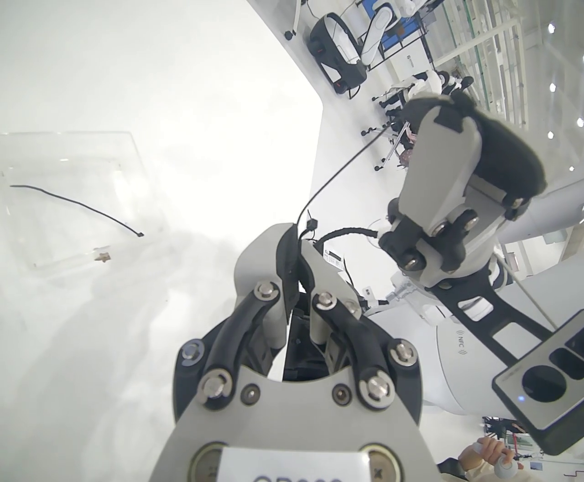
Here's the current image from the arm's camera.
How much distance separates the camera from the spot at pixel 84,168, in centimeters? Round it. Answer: Roughly 18 cm from the viewpoint.
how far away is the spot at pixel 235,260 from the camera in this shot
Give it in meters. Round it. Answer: About 0.28 m.
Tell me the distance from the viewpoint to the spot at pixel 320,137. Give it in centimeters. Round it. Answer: The depth is 195 cm.
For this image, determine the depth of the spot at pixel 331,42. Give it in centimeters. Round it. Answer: It's 189 cm away.
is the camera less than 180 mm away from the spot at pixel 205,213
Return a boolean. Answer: false
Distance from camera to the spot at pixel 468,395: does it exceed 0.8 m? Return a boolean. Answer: false
